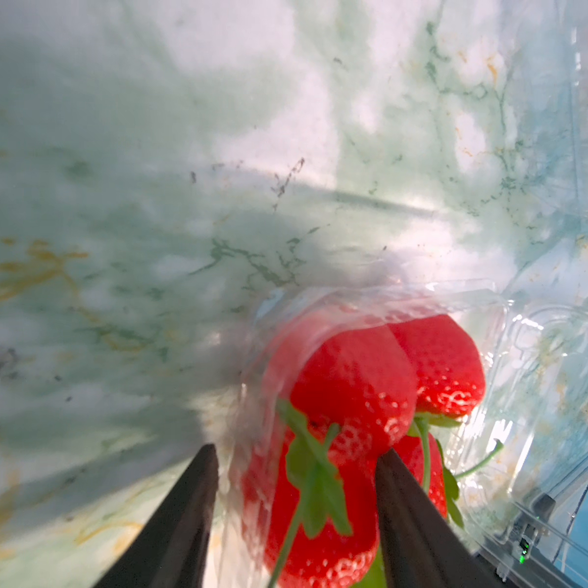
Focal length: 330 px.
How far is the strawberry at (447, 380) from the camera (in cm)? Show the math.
Actual size ≈ 3.3 cm
Opposite edges: (427, 318), (459, 417)
Size in pixels = √((459 − 427)² + (417 − 318)²) = 104 px
Depth = focal length × actual size / size in pixels = 330 × 3.3 / 104 = 10.5 cm
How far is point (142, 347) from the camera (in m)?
0.08
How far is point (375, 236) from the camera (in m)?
0.11
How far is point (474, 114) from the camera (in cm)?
12.2
